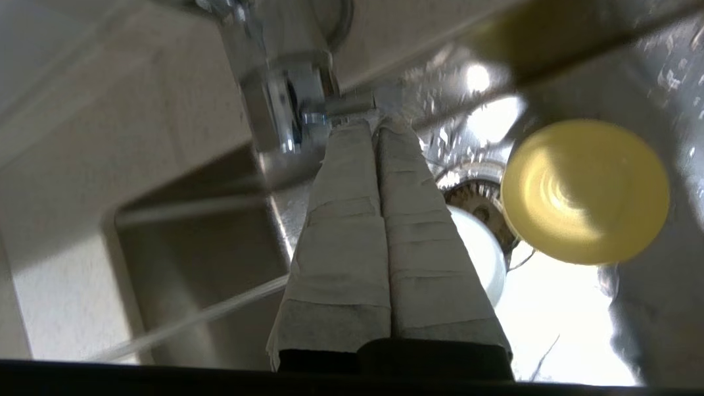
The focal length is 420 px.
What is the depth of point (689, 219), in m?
0.345
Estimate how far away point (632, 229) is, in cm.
33.5
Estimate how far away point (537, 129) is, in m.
0.390
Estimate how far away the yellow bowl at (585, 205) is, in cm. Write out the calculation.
Real size ≈ 11.9 cm
Edge pixels: (585, 120), (585, 264)
Apparent size = 264 - 120 = 144 px
Distance = focal length * real size / apparent size = 420 * 11.9 / 144 = 34.7 cm
